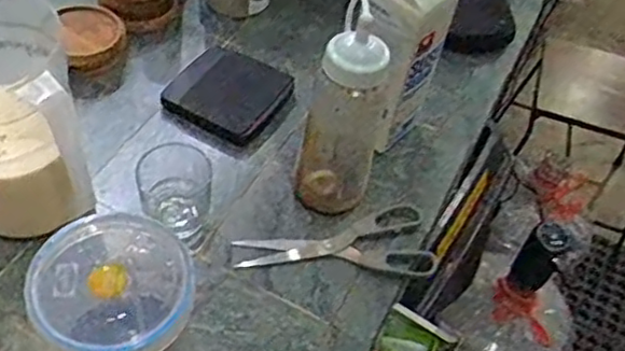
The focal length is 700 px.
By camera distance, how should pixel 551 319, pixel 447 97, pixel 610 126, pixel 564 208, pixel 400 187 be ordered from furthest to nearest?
pixel 610 126 → pixel 564 208 → pixel 551 319 → pixel 447 97 → pixel 400 187

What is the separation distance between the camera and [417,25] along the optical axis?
69.1 cm

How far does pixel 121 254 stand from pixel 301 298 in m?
0.230

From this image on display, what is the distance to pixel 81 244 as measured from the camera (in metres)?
0.507

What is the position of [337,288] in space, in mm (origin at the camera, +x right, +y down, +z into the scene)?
(25, 111, 698)

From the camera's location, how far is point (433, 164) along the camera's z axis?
835mm

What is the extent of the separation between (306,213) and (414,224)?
115mm

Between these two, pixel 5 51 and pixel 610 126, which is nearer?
pixel 5 51

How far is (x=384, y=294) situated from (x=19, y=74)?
408 mm

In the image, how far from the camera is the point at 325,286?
69.8 centimetres

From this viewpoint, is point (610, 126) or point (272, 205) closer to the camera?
point (272, 205)

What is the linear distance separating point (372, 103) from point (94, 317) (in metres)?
0.306

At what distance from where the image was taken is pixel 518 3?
43.78 inches

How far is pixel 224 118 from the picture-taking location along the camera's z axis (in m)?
0.818

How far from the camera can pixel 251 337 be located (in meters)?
0.651

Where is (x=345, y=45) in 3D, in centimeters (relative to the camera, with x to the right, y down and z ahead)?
(2.9, -11.4, 61.7)

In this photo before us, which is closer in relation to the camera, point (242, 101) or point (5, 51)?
point (5, 51)

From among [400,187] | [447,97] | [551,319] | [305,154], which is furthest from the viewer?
[551,319]

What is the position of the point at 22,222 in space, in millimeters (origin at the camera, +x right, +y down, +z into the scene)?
(-276, 45, 657)

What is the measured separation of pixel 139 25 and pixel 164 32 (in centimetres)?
3.5

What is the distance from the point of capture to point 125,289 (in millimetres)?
492

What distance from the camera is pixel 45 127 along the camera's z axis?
555 millimetres

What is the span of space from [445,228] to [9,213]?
0.757 meters
